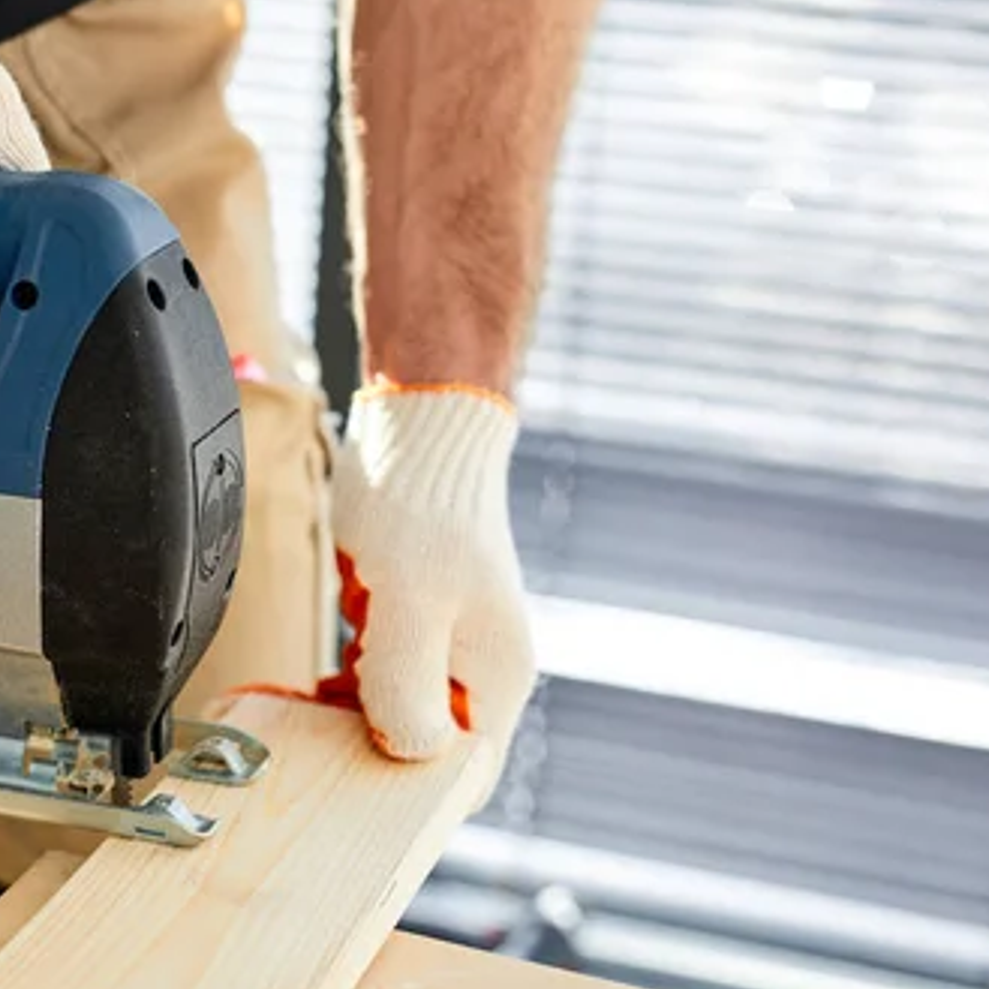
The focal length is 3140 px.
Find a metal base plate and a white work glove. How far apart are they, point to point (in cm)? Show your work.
Metal base plate: at (16, 765), depth ~ 102.8 cm
White work glove: at (431, 569), depth ~ 109.0 cm
Difference in the image plane ~ 15.4 cm
Depth difference = 109.0 - 102.8 = 6.2 cm
Distance = sqrt(difference in the image plane**2 + depth difference**2) = sqrt(15.4**2 + 6.2**2) = 16.6 cm
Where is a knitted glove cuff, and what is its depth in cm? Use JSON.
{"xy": [425, 464], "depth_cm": 110.9}
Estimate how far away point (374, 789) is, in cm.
106.5
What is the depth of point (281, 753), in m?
1.089
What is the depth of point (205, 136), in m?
1.221
